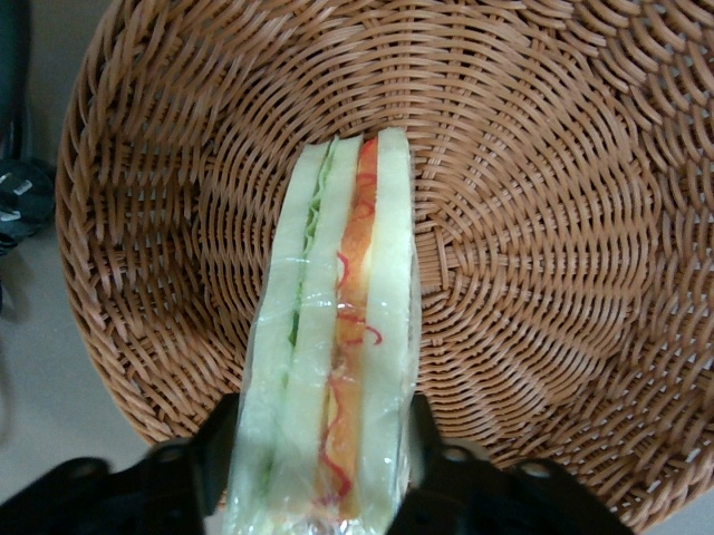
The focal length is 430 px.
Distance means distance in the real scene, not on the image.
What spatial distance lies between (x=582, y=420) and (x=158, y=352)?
0.207 metres

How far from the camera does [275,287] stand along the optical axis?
15.1 cm

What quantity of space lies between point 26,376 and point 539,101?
0.331m

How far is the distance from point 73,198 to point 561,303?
21.5 cm

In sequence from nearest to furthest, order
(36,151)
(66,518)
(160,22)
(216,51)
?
(66,518), (160,22), (216,51), (36,151)

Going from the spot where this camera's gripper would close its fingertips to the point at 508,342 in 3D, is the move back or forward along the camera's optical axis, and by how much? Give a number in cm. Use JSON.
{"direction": "forward", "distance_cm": 4.6}

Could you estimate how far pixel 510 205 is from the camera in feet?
0.629

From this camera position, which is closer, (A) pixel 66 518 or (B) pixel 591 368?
(A) pixel 66 518

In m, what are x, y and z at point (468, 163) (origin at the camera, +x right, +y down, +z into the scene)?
(0.047, -0.048, 0.189)

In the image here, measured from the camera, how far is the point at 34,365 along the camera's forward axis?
26.9 cm

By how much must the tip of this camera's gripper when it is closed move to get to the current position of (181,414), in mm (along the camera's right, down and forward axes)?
(-75, 17, 47)

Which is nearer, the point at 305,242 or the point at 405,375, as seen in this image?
the point at 405,375

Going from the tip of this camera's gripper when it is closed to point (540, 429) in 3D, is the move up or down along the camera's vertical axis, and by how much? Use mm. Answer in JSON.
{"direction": "down", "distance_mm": 27}

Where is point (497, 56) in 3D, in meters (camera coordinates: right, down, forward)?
(0.056, -0.089, 0.176)

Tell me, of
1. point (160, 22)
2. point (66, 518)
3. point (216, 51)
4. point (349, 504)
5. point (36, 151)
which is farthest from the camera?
point (36, 151)

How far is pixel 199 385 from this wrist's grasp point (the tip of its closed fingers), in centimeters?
8.9

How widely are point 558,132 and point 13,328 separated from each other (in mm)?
320

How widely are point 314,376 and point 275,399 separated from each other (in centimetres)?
1.4

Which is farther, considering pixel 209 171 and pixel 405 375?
pixel 209 171

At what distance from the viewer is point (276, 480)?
120 millimetres

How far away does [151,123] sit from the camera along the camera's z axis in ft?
0.587

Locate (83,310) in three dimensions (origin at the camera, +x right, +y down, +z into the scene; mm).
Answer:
(-119, 16, 185)

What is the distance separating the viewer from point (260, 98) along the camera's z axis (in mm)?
193

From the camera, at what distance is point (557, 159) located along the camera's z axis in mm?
185

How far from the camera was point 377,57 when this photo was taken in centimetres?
18.2

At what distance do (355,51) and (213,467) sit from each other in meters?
0.166

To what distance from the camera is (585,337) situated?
205 mm
